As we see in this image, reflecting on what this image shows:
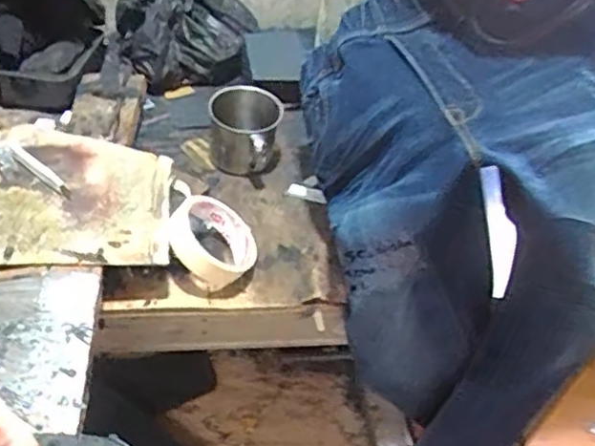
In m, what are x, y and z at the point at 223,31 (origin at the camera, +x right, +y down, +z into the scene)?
(-0.101, -0.262, 0.884)

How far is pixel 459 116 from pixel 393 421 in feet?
3.469

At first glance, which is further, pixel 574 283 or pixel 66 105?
pixel 66 105

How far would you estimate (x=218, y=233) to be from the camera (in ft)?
2.251

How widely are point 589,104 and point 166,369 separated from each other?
1128mm

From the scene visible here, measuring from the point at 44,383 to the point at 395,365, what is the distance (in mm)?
320

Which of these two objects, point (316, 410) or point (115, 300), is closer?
point (115, 300)

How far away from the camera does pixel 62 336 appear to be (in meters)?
0.533

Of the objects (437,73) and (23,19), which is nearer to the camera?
(437,73)

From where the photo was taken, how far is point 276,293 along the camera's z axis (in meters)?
0.650

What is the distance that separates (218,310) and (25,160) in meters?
0.253

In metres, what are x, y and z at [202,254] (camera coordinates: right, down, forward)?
(-0.091, 0.030, 0.622)

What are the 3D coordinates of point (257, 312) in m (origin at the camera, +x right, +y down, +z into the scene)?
(-0.041, 0.090, 0.656)

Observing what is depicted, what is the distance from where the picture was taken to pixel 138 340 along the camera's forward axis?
66.8cm

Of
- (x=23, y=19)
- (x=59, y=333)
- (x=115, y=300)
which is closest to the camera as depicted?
(x=59, y=333)

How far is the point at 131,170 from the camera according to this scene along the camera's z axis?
67.8 centimetres

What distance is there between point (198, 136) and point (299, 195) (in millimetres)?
155

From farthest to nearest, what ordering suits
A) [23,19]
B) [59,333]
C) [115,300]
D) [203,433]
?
[203,433] > [23,19] > [115,300] > [59,333]

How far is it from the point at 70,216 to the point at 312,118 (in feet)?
0.864

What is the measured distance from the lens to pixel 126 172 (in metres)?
0.675

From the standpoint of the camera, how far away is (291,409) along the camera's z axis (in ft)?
4.825

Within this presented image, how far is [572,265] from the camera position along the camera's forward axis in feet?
1.856

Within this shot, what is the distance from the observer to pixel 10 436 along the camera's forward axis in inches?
14.21
